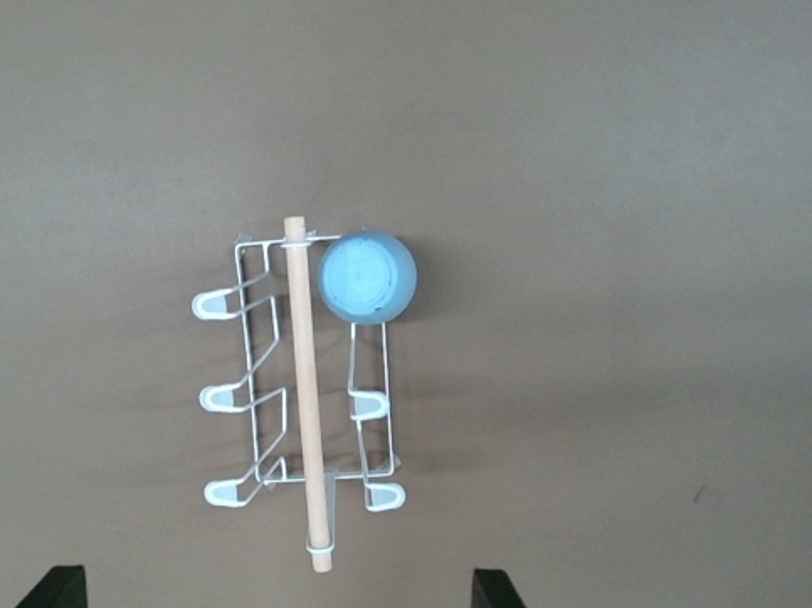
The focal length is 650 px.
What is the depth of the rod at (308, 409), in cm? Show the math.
Actual size ≈ 24.9 cm
Endpoints: (294, 217), (321, 572)
Size in the image = √((321 - 294)² + (572 - 217)²) = 356 px
Distance from the camera = focal length · actual size / size in the image = 650 · 24.9 / 356 = 45.5 cm
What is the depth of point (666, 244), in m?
0.587
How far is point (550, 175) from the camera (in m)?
0.580
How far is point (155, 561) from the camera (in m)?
0.664
